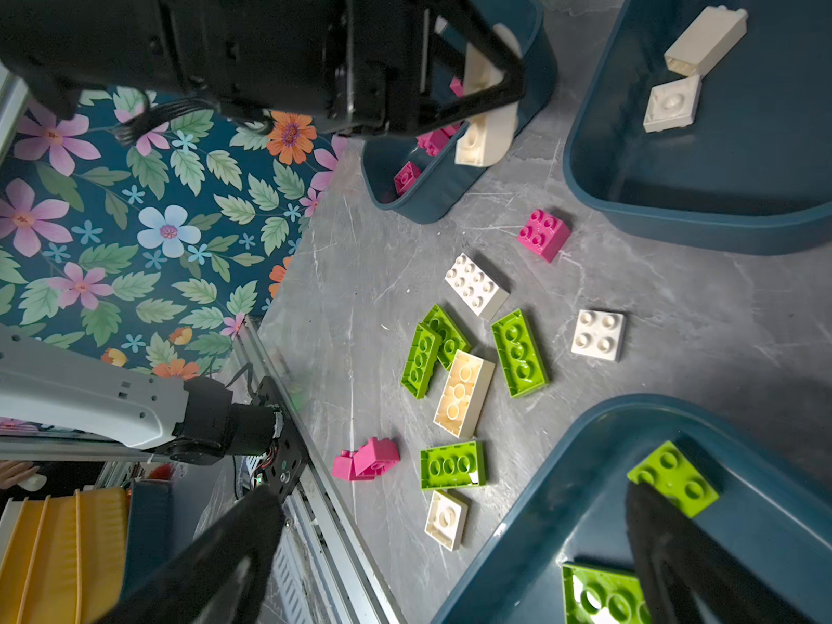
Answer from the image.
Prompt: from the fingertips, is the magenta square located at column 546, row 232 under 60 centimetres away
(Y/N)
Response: Y.

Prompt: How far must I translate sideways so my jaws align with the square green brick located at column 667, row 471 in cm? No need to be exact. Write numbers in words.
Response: Right twelve centimetres.

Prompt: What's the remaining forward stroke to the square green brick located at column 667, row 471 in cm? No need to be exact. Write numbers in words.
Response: Seven centimetres.

